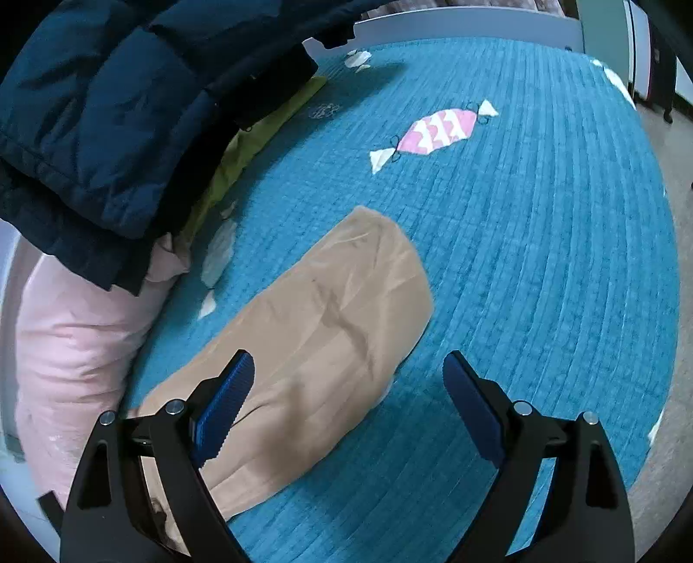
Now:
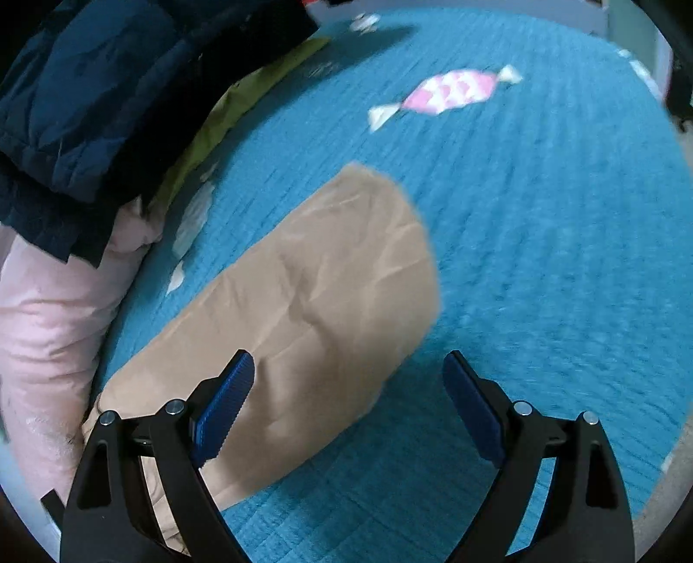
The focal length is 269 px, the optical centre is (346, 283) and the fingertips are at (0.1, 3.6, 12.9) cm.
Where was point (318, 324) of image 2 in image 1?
[347, 327]
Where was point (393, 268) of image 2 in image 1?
[398, 281]
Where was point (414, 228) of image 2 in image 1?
[411, 253]
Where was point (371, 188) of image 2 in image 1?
[378, 226]
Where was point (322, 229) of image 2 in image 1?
[344, 257]
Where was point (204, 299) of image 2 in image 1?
[242, 319]
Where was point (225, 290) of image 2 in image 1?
[263, 309]
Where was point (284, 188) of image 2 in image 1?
[304, 224]
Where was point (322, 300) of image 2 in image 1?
[349, 308]
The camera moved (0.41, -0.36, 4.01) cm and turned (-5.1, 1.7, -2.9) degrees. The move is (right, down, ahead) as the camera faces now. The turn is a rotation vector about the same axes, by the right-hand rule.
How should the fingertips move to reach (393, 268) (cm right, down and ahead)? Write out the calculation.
Match in image 1: (398, 281)
Lens distortion: small
With the camera's turn undone = (398, 281) rotated by (5.1, -1.7, 2.9) degrees = (391, 259)
Shift in y = 259 - 268 = -9 px, too small to triangulate
Estimated depth ~ 13.5 cm
Right of the camera = (x - centre x) * depth / focal length = (393 - 346) * 13.5 / 269 = 2.4 cm
Down from the camera = (y - centre y) * depth / focal length = (268 - 283) * 13.5 / 269 = -0.8 cm
Offset = (right, down, depth) - fingertips = (2.4, -0.8, 13.5) - (0.1, 3.6, 12.9) = (2.3, -4.4, 0.6) cm
If I closed now, would that point be between the fingertips? no
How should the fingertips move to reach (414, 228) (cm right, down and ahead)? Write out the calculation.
Match in image 1: (411, 253)
Lens distortion: small
With the camera's turn undone = (411, 253) rotated by (5.1, -1.7, 2.9) degrees = (405, 232)
Shift in x = 405 - 414 = -9 px, too small to triangulate
Estimated depth ~ 13.8 cm
Right of the camera = (x - centre x) * depth / focal length = (414 - 346) * 13.8 / 269 = 3.5 cm
Down from the camera = (y - centre y) * depth / focal length = (228 - 283) * 13.8 / 269 = -2.8 cm
Offset = (right, down, depth) - fingertips = (3.5, -2.8, 13.8) - (0.1, 3.6, 12.9) = (3.4, -6.4, 0.9) cm
If I closed now, would that point be between the fingertips? no
